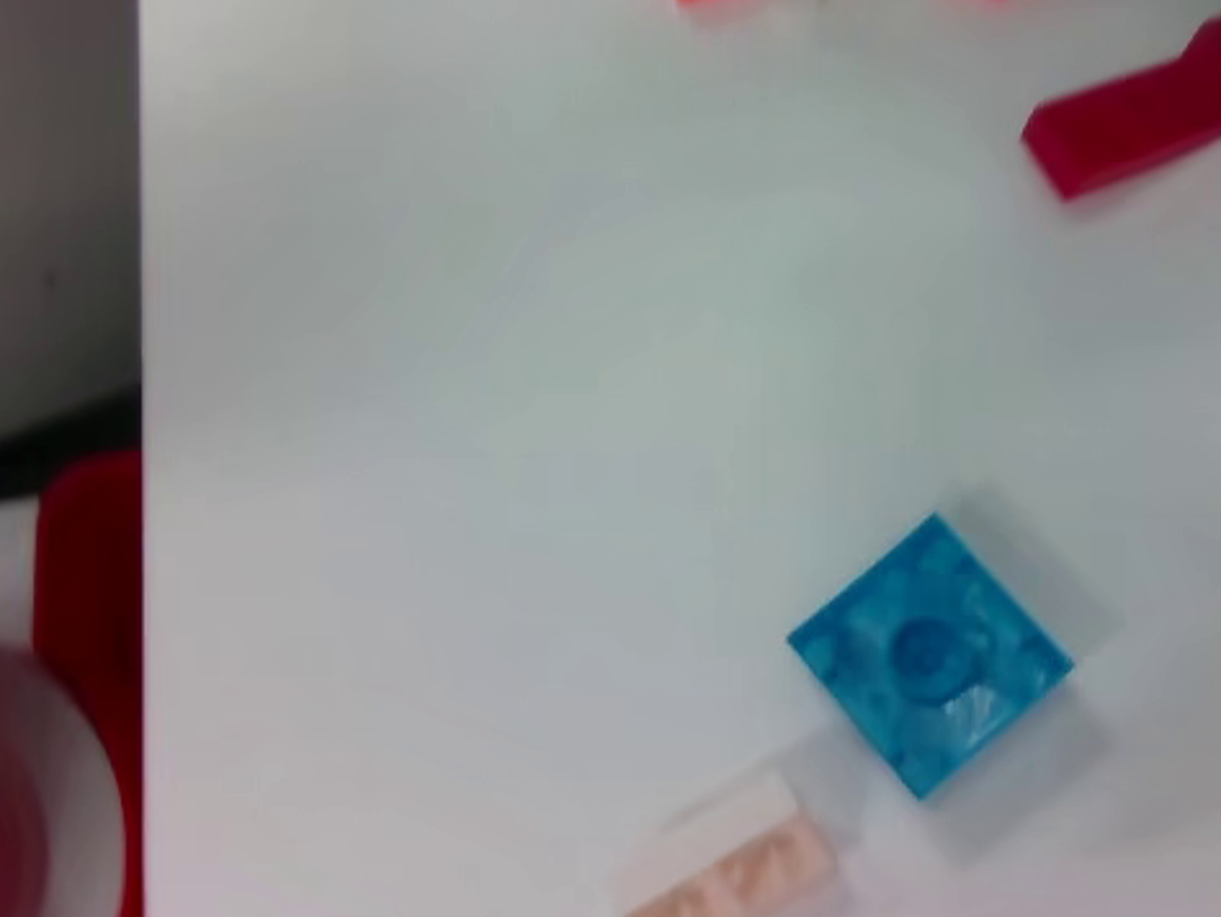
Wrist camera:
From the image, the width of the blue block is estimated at 3 centimetres.
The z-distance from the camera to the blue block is 23 centimetres.
